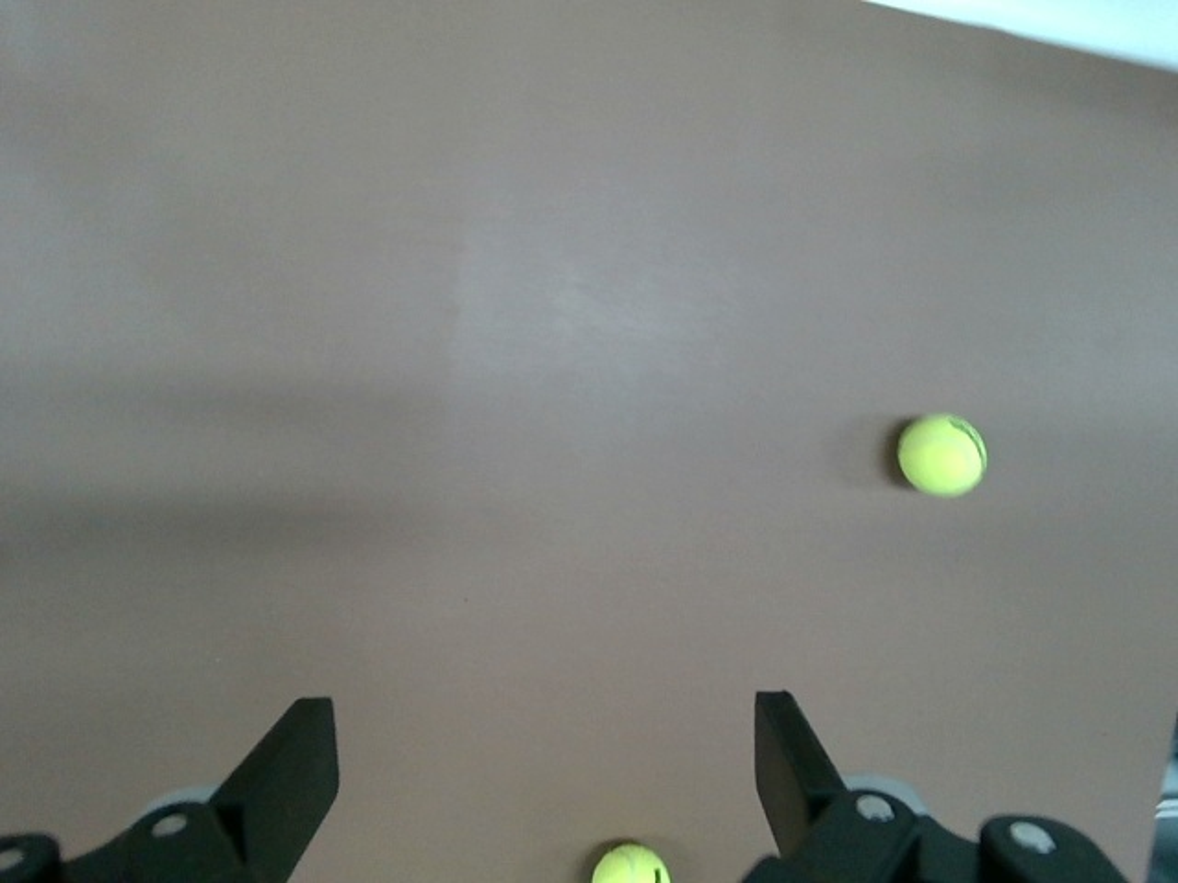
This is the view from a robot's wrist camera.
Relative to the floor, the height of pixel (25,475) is 0.0 cm.
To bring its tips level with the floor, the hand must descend 40.3 cm.
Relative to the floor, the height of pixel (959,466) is 5.9 cm.
